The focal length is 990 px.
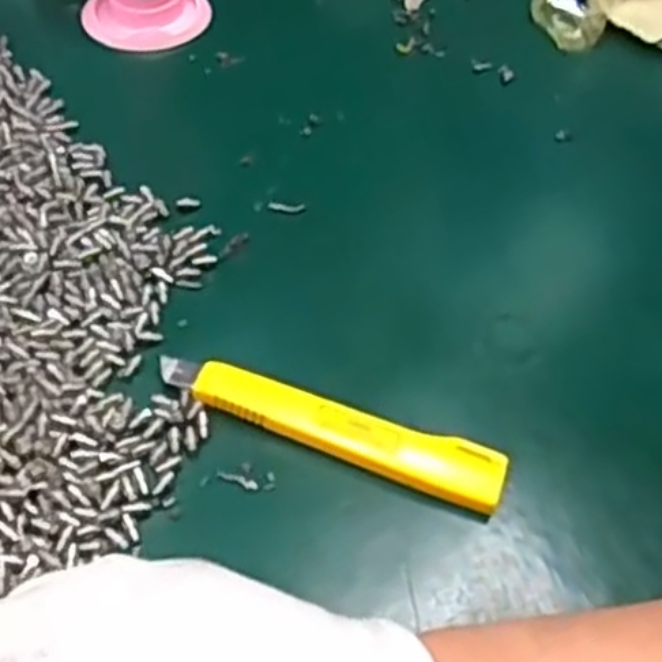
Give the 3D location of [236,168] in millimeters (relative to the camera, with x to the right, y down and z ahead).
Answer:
(-43, -74, 444)

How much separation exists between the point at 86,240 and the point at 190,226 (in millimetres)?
45

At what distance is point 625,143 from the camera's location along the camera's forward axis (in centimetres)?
47.0

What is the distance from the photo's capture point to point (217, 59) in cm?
48.6

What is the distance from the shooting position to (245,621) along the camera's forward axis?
241 millimetres

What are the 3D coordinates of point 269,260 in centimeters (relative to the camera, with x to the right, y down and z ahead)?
(-2.6, -3.0, 41.6)

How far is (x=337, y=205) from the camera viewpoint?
0.440 metres

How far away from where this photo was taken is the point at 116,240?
0.403 meters

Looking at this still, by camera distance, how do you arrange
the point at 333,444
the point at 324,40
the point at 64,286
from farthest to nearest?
the point at 324,40
the point at 64,286
the point at 333,444

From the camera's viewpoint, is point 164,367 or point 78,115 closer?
point 164,367

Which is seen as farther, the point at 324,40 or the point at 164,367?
the point at 324,40

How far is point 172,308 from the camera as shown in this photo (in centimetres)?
39.3

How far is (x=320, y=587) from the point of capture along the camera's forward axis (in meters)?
0.334

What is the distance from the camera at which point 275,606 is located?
25.1cm

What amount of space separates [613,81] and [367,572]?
28.7 centimetres

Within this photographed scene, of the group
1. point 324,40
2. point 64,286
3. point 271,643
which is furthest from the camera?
point 324,40

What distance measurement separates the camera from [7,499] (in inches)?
13.04

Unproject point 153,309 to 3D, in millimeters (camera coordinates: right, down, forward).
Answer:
(-71, -8, 390)

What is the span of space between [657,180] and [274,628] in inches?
12.23

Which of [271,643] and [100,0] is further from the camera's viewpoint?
[100,0]

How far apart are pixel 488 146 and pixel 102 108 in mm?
184

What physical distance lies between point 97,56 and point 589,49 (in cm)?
25.0

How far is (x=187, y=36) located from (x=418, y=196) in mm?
151
